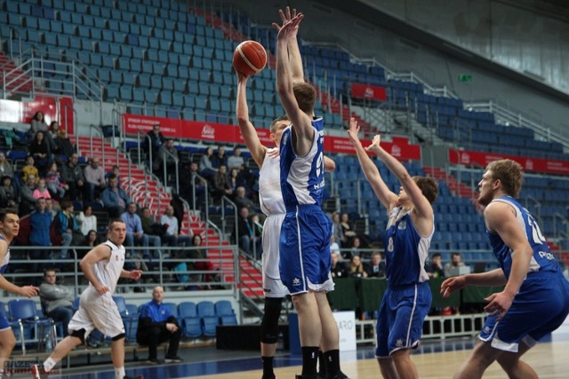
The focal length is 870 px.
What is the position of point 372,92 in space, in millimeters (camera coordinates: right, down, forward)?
(2960, -3242, 29000)

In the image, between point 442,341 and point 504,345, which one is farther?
point 442,341

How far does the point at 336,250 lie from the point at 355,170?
24.1ft

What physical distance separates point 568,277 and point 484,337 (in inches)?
694

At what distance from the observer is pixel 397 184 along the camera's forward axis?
2430 cm

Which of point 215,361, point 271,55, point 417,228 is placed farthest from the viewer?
point 271,55

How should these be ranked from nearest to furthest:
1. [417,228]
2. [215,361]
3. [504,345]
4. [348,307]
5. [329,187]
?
[504,345] → [417,228] → [215,361] → [348,307] → [329,187]

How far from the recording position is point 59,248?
1428 cm

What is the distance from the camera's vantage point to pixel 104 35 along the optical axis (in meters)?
23.0

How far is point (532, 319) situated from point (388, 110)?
24293 mm

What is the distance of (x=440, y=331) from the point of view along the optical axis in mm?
17156

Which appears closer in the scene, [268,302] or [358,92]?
[268,302]

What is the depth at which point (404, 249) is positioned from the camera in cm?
596

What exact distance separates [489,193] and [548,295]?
0.71 meters

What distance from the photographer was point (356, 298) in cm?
1549

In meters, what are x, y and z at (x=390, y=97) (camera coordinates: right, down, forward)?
(3.63, -3.16, 29.62)

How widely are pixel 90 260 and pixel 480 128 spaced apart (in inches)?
925

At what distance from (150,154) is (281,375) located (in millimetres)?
9887

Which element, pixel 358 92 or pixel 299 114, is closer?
pixel 299 114

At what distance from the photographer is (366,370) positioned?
10.1m

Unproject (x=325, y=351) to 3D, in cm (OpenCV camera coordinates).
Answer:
(29, 115, 612)

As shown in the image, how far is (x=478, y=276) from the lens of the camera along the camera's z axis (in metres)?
5.58

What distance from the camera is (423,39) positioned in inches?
1289
